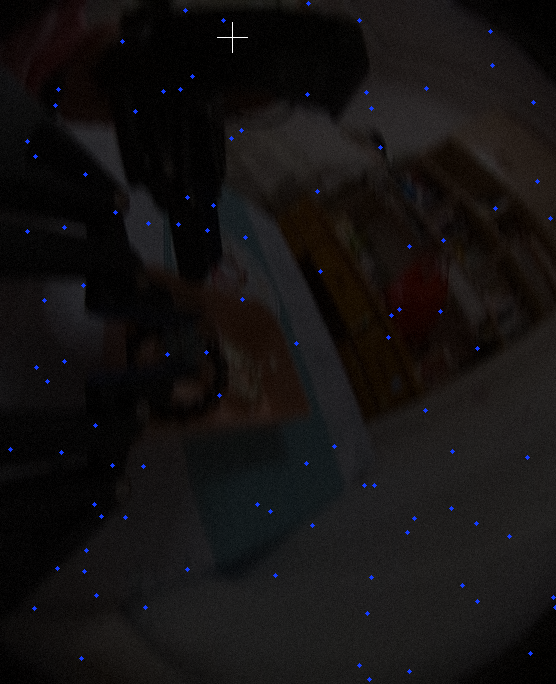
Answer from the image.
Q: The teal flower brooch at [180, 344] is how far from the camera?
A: About 0.120 meters.
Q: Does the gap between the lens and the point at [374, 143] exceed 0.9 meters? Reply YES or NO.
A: YES.
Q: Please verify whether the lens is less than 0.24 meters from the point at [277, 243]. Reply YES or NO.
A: NO.
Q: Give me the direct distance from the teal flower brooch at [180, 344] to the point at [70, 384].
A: About 0.095 meters.
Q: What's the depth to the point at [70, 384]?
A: About 0.139 meters.
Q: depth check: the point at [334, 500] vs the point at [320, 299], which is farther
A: The point at [320, 299].
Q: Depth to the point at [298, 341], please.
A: About 0.414 meters.
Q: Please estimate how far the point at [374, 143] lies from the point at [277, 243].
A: About 1.450 meters.
